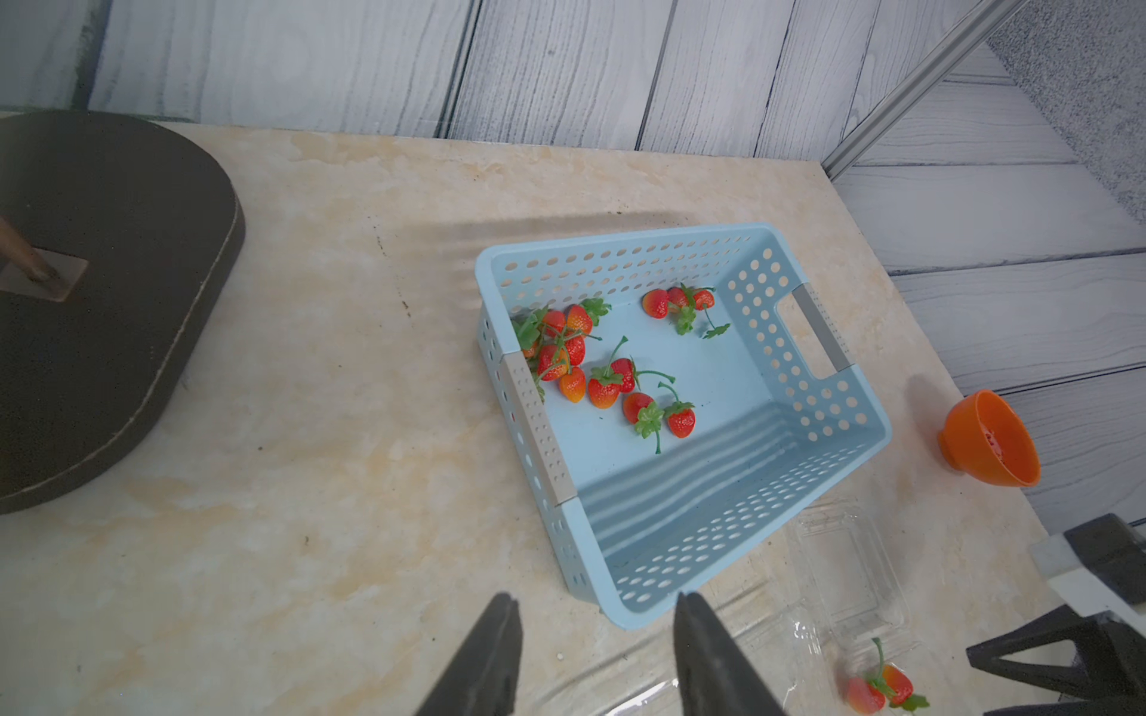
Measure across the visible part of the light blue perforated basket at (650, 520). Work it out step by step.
Real size ≈ 20.6 cm
Opposite edges: (627, 233), (746, 552)
Size in pixels = √((746 − 627)² + (552 − 233)²) = 340 px
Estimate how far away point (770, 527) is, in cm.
24.0
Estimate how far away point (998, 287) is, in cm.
58.0
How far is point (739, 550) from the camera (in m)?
0.224
